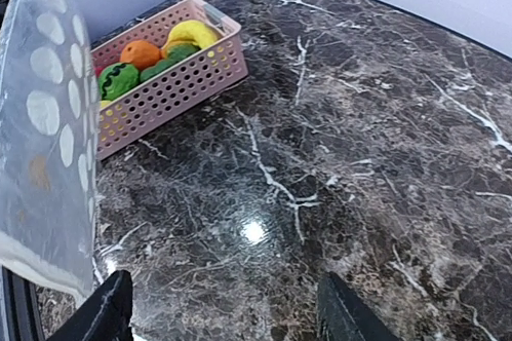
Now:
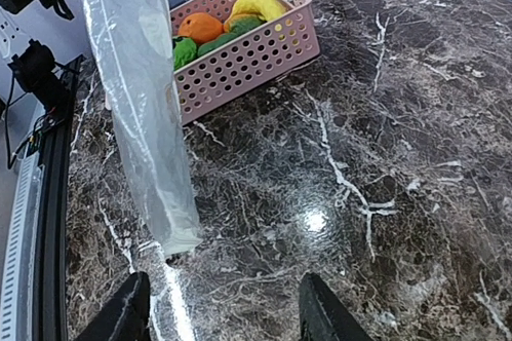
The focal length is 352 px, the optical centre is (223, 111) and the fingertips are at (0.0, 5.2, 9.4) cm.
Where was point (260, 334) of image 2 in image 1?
[215, 312]
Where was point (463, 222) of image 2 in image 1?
[375, 207]
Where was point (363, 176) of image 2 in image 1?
[289, 176]
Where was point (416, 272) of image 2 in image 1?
[339, 249]
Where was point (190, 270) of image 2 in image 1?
[149, 267]
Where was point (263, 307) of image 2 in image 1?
[215, 290]
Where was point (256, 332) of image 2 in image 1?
[212, 311]
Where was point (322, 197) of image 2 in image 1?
[256, 196]
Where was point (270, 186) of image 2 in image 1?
[211, 190]
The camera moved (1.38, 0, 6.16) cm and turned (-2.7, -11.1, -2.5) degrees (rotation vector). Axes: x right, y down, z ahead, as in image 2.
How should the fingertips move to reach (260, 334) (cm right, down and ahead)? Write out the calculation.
In image 1: (215, 312)
Lens distortion: too large to triangulate
Depth by eye ≈ 24.0 cm
Right of the camera ≈ 2.9 cm
Down from the camera ≈ 17.6 cm
Offset = (right, down, depth) - fingertips = (2.9, 17.6, 24.0) - (0.0, 5.2, 9.4) = (2.9, 12.4, 14.6) cm
Between the fingers? no
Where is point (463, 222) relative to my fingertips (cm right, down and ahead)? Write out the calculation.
In image 1: (375, 207)
Lens distortion: too large to triangulate
Depth by eye ≈ 23.0 cm
Right of the camera ≈ 19.5 cm
Down from the camera ≈ 9.0 cm
Offset = (right, down, depth) - fingertips = (19.5, 9.0, 23.0) - (0.0, 5.2, 9.4) = (19.5, 3.8, 13.6) cm
Between the fingers? no
